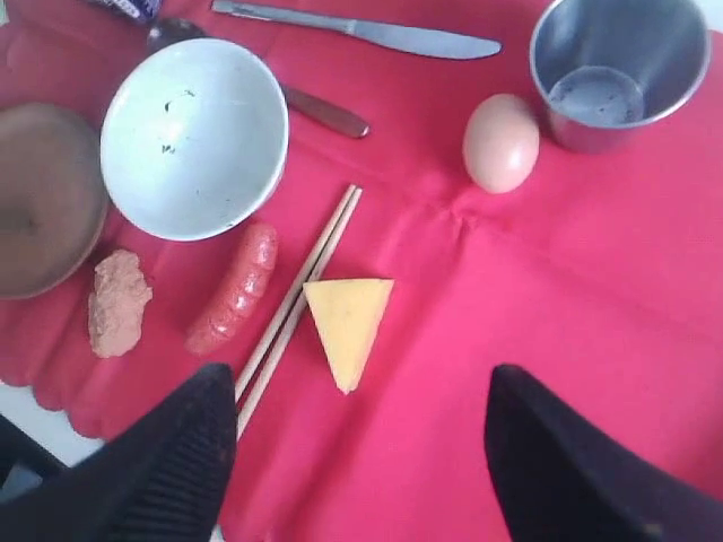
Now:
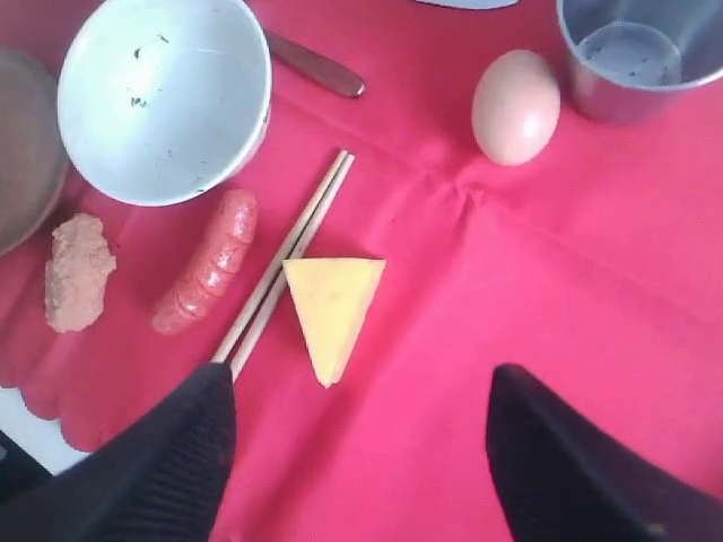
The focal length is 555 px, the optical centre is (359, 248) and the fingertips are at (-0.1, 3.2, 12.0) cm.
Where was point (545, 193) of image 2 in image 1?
[531, 216]
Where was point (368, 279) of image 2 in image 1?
[379, 296]
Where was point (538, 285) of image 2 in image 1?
[528, 295]
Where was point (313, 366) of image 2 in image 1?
[333, 375]
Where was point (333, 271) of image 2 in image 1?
[348, 290]
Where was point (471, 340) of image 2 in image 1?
[472, 346]
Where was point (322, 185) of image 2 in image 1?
[334, 217]
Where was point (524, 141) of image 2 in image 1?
[510, 172]
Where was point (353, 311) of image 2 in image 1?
[366, 325]
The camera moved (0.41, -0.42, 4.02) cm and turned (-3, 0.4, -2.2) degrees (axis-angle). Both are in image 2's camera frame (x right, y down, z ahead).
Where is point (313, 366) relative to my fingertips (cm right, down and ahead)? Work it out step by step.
Same point in image 1: (333, 375)
Lens distortion: small
Without the rotation = (333, 375) rotated by (3, -0.4, 2.2) degrees = (325, 344)
Parallax in y = 344 - 366 = -22 px
Pixels from centre = 344 - 248 = 96 px
Depth = (focal length × move down - pixels from centre × move ahead) / parallax = (555 × (-0.42) - 96 × 4.02) / (-22) = (-233.1 - 385.92) / (-22) = -619.02 / (-22) = 28.1 cm
Right of the camera = (x - centre x) × depth / focal length = (313 - 359) × 28.1 / 555 = -2.3 cm
Down from the camera = (y - centre y) × depth / focal length = (366 - 248) × 28.1 / 555 = 6.0 cm
Offset = (right, down, depth) - fingertips = (-2.3, 6.0, 28.1) - (-0.1, 3.2, 12.0) = (-2.2, 2.8, 16.1) cm
Between the fingers? no
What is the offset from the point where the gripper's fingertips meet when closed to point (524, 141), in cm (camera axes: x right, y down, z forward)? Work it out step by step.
Same point in image 1: (510, 172)
Lens distortion: small, but the shift is too small to rely on once the turn is undone
Estimated depth ≈ 27.3 cm
Right of the camera = (x - centre x) × depth / focal length = (524 - 359) × 27.3 / 555 = 8.1 cm
Down from the camera = (y - centre y) × depth / focal length = (141 - 248) × 27.3 / 555 = -5.3 cm
Offset = (right, down, depth) - fingertips = (8.1, -5.3, 27.3) - (-0.1, 3.2, 12.0) = (8.2, -8.5, 15.3) cm
Between the fingers? no
